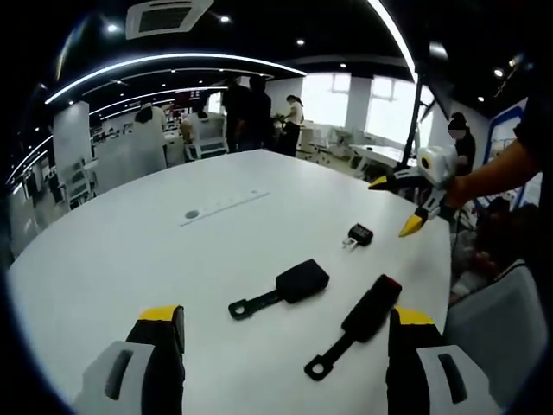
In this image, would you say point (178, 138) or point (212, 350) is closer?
point (212, 350)

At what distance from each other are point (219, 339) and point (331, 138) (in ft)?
16.072

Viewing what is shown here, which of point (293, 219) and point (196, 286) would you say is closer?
point (196, 286)

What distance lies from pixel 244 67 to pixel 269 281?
237.87 inches

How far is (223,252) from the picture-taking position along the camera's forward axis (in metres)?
0.334

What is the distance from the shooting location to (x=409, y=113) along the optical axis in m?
2.836

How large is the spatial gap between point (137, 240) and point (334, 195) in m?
0.591

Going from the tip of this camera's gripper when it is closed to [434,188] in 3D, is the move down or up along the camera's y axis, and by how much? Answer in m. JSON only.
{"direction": "up", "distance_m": 0.120}

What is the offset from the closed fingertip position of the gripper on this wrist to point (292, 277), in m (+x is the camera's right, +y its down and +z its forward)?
(0.006, 0.025, 0.152)

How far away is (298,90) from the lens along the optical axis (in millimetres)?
4527

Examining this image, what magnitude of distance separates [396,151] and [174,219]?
3.025m

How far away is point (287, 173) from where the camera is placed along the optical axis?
0.746 m

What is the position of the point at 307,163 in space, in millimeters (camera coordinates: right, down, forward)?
(109, -296, 907)

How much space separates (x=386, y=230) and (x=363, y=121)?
4.364 meters

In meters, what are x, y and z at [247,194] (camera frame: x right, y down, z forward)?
(-0.119, -0.084, 0.554)

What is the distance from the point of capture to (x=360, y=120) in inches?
146.29

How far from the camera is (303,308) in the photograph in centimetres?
24.8

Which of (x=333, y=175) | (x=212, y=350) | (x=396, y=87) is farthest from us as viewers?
(x=396, y=87)

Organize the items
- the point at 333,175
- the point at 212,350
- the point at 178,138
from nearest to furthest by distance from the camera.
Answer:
the point at 212,350, the point at 333,175, the point at 178,138

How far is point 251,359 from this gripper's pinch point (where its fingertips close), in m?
0.135

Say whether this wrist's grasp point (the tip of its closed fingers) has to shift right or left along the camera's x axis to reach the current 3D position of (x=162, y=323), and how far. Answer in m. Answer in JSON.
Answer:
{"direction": "left", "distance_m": 0.067}

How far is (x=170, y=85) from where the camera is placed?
370.5 cm

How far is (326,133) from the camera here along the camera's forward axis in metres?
4.315

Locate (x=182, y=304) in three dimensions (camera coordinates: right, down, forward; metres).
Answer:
(-0.158, 0.128, 0.227)

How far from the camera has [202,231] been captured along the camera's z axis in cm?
38.3

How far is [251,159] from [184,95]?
9.547ft

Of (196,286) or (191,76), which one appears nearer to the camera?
(196,286)
